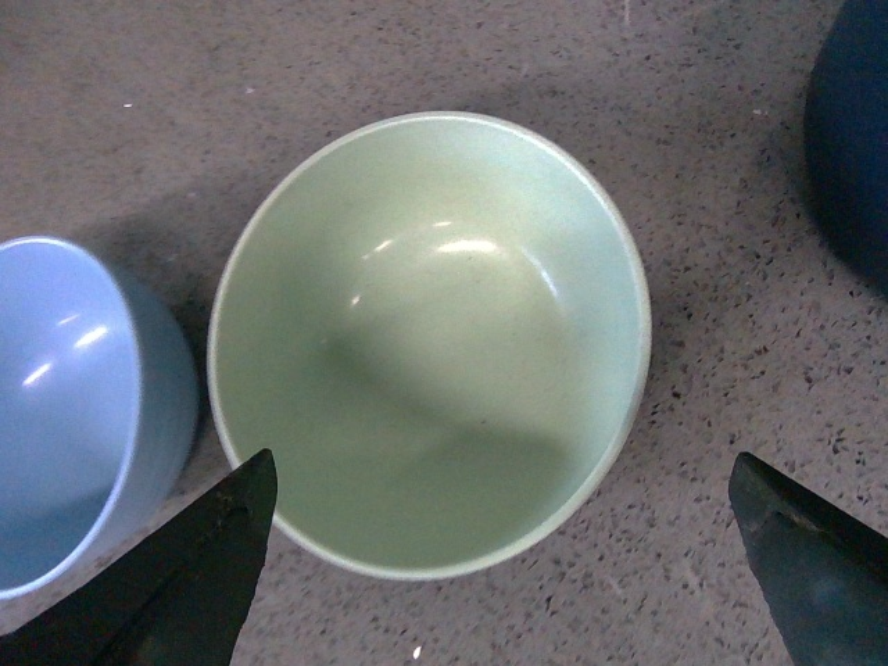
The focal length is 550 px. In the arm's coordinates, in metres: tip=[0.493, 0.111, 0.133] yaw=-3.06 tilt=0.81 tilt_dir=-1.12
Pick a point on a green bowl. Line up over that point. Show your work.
Green bowl: pixel (430, 326)
Spot straight below the gripper: (559, 463)
Error right in the image ≈ -0.049 m
Error up in the image ≈ 0.050 m
Image right, in the arm's axes = (cos(yaw), sin(yaw)) = (cos(-3.06), sin(-3.06)) = (-0.997, -0.082)
Image up, in the arm's axes = (-sin(yaw), cos(yaw)) = (0.082, -0.997)
Move = error right · image right + error up · image up = -0.049 · (-0.997, -0.082) + 0.050 · (0.082, -0.997) = (0.053, -0.046) m
Goal = tip + move = (0.493, 0.111) + (0.053, -0.046) = (0.546, 0.065) m
Length of the move = √(0.053² + (-0.046)²) = 0.070 m
Lined up already (within 0.02 m)? 0.070 ≥ 0.02, so no
